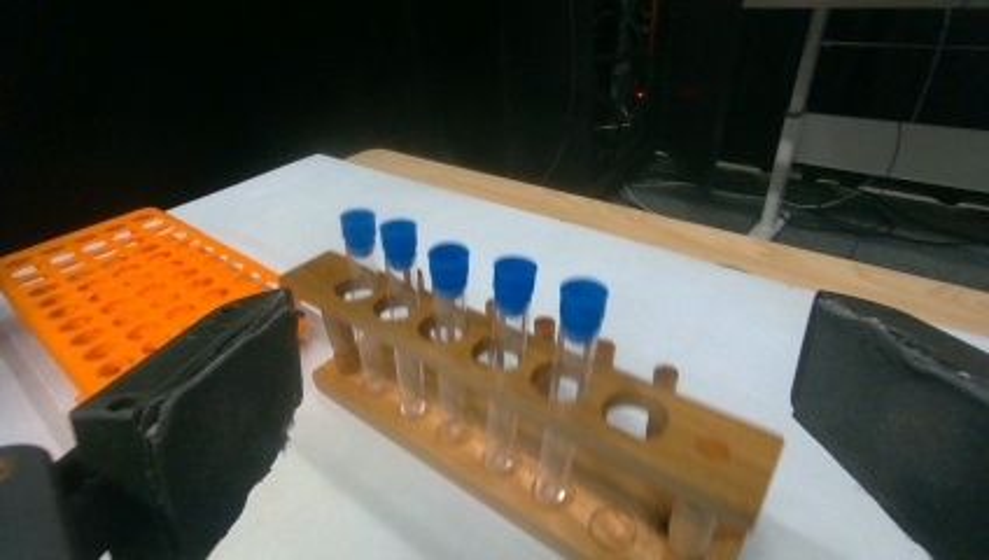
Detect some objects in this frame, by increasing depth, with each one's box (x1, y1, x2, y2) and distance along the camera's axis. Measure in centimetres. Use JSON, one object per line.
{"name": "wooden test tube rack", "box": [282, 252, 781, 558], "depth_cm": 15.9}
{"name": "test tube with blue cap", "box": [532, 278, 609, 506], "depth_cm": 16.8}
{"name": "test tube with blue cap", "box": [485, 257, 536, 474], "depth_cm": 18.4}
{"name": "test tube with blue cap", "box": [429, 243, 469, 441], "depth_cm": 19.6}
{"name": "test tube with blue cap", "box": [380, 219, 427, 418], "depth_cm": 21.8}
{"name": "test tube with blue cap", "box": [341, 208, 387, 394], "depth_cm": 23.1}

